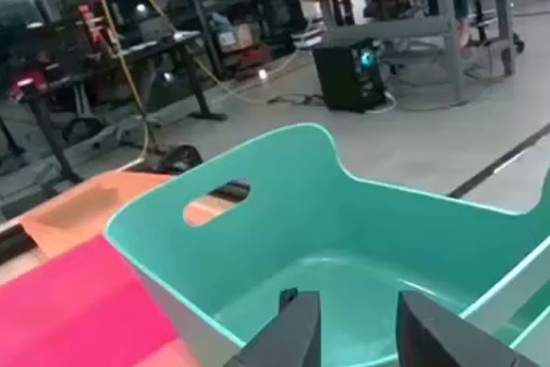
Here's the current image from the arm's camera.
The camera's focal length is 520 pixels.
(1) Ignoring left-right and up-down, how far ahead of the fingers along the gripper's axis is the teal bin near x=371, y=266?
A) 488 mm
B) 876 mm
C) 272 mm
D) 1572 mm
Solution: C
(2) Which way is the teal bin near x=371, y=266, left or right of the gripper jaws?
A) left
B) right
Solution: B
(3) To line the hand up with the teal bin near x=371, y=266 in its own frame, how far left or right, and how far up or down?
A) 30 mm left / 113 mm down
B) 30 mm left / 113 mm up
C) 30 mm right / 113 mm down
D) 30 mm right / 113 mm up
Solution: C
